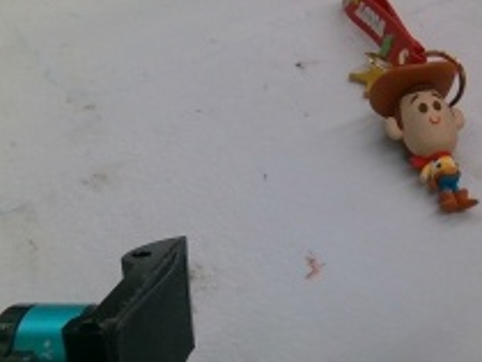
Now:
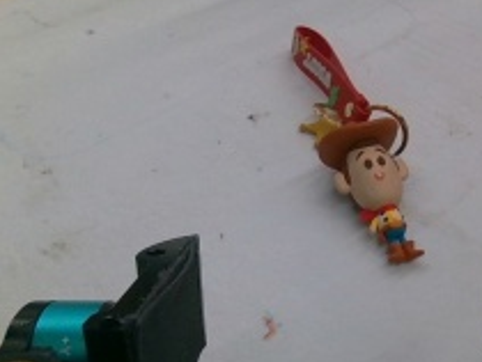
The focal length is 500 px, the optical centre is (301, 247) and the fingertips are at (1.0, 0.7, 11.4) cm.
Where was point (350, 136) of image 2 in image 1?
[403, 79]
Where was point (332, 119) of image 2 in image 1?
[384, 67]
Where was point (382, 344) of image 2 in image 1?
[430, 291]
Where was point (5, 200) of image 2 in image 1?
[48, 131]
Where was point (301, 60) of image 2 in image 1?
[353, 10]
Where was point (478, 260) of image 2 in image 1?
out of view
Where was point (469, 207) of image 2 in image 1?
out of view
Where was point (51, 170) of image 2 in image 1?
[94, 106]
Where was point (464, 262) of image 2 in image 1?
out of view
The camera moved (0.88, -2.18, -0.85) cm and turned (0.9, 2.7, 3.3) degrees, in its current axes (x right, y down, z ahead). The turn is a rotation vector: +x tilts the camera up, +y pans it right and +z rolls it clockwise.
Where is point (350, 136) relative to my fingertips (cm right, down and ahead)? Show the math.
In image 1: (403, 79)
Lens distortion: small
With the camera's turn undone = (403, 79) rotated by (-0.9, -2.7, -3.3) degrees = (369, 84)
Shift in y = 84 - 136 = -52 px
Pixels from centre = 84 - 247 = -163 px
Depth = (focal length * move down - pixels from centre * move ahead) / shift = (500 * (-2.18) - (-163) * (-0.85)) / (-52) = (-1090 - 138.55) / (-52) = -1228.55 / (-52) = 23.6 cm
Right of the camera = (x - centre x) * depth / focal length = (350 - 301) * 23.6 / 500 = 2.3 cm
Down from the camera = (y - centre y) * depth / focal length = (136 - 247) * 23.6 / 500 = -5.2 cm
Offset = (right, down, depth) - fingertips = (2.3, -5.2, 23.6) - (1.0, 0.7, 11.4) = (1.3, -5.9, 12.2) cm
Between the fingers? no
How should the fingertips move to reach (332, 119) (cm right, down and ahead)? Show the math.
In image 1: (384, 67)
Lens distortion: small
With the camera's turn undone = (384, 67) rotated by (-0.9, -2.7, -3.3) degrees = (349, 73)
Shift in y = 73 - 119 = -46 px
Pixels from centre = 73 - 247 = -174 px
Depth = (focal length * move down - pixels from centre * move ahead) / shift = (500 * (-2.18) - (-174) * (-0.85)) / (-46) = (-1090 - 147.9) / (-46) = -1237.9 / (-46) = 26.9 cm
Right of the camera = (x - centre x) * depth / focal length = (332 - 301) * 26.9 / 500 = 1.7 cm
Down from the camera = (y - centre y) * depth / focal length = (119 - 247) * 26.9 / 500 = -6.9 cm
Offset = (right, down, depth) - fingertips = (1.7, -6.9, 26.9) - (1.0, 0.7, 11.4) = (0.7, -7.6, 15.5) cm
Between the fingers? no
